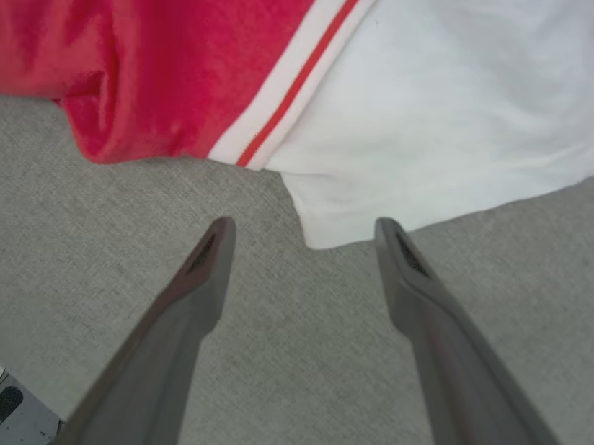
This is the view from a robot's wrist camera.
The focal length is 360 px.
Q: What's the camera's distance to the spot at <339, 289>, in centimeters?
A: 14.9
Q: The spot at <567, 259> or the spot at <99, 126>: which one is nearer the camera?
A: spot at <99, 126>
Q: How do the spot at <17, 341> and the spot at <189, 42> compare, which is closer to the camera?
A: spot at <189, 42>
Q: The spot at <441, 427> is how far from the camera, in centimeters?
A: 6.6
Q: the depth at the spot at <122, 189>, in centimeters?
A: 14.2
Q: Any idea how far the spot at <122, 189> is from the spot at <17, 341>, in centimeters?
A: 9.3
